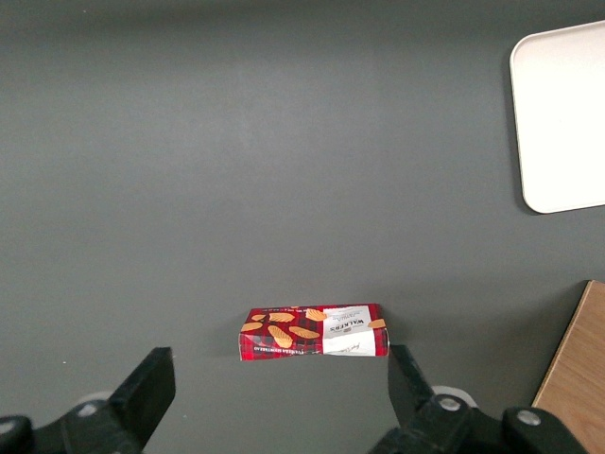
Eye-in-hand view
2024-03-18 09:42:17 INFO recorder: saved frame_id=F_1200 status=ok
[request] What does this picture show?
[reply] A small box with food pictured on it lies on a grey surface near two black gripper fingers, with a pale rounded-corner object and a wooden piece at the right side.
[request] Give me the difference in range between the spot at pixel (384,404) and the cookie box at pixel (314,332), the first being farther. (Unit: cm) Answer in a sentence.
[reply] Measured from the camera, the spot at pixel (384,404) sits behind the cookie box at pixel (314,332) by 8.9 cm.
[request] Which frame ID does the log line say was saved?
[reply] The saved frame ID is F_1200.
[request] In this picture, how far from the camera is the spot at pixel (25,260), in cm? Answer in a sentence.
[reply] The estimated depth of the spot at pixel (25,260) from the camera is 63.4 cm.
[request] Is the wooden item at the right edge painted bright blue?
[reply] No, it's brown.
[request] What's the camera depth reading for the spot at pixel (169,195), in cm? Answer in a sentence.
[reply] Judging by eye, the spot at pixel (169,195) is 60.5 cm from the camera.
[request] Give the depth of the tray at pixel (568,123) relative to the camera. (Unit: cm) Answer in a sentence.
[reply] The tray at pixel (568,123) is at a depth of 55.1 cm.
